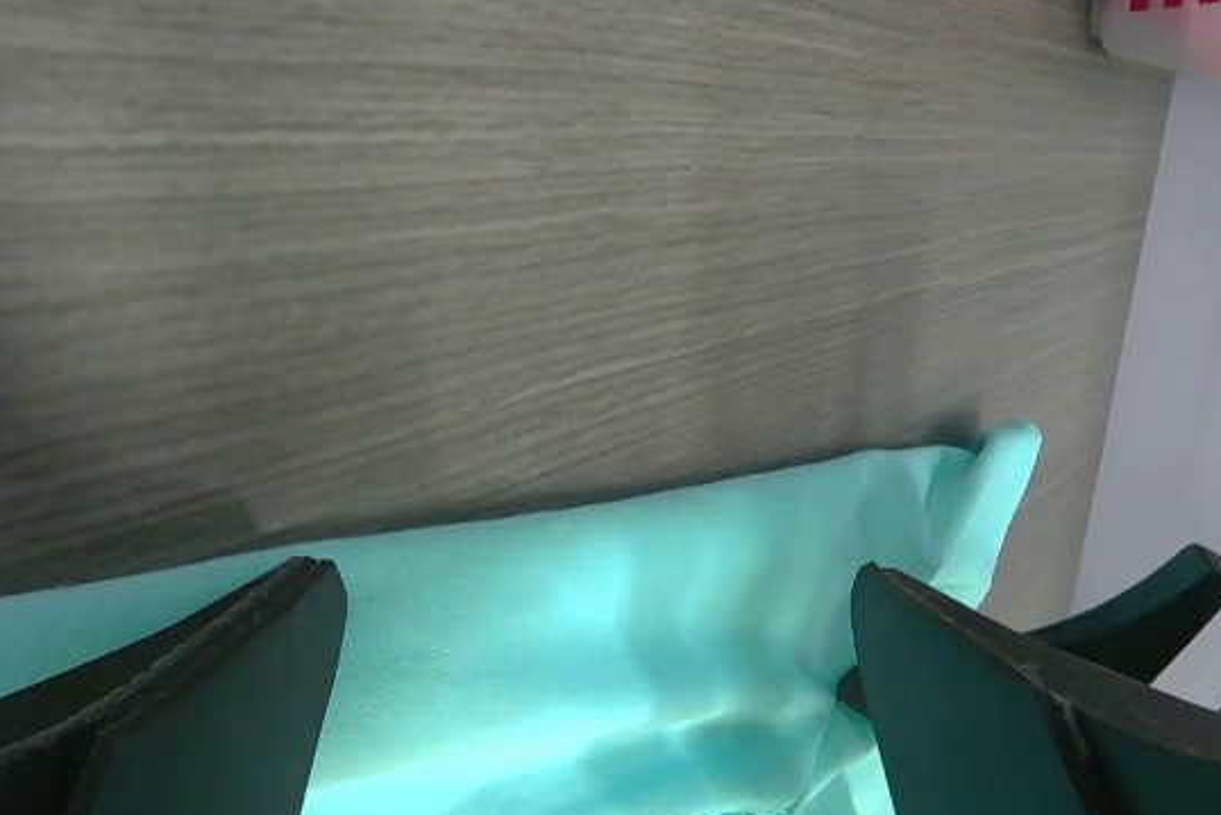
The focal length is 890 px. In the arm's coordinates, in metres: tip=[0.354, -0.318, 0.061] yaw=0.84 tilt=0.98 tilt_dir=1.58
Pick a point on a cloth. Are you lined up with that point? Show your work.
Cloth: pixel (591, 759)
Going straight down, the gripper lands at: (436, 522)
Gap right in the image ≈ 0.037 m
Gap up in the image ≈ -0.070 m
Image right, in the arm's axes = (cos(yaw), sin(yaw)) = (cos(0.84), sin(0.84)) = (0.667, 0.745)
Image up, in the arm's axes = (-sin(yaw), cos(yaw)) = (-0.745, 0.667)
Move = gap right · image right + gap up · image up = 0.037 · (0.667, 0.745) + (-0.070) · (-0.745, 0.667) = (0.077, -0.019) m
Target = tip + move = (0.354, -0.318) + (0.077, -0.019) = (0.431, -0.337) m
Length of the move = √(0.077² + (-0.019)²) = 0.079 m
Lined up (within 0.02 m)? 0.079 ≥ 0.02, so no
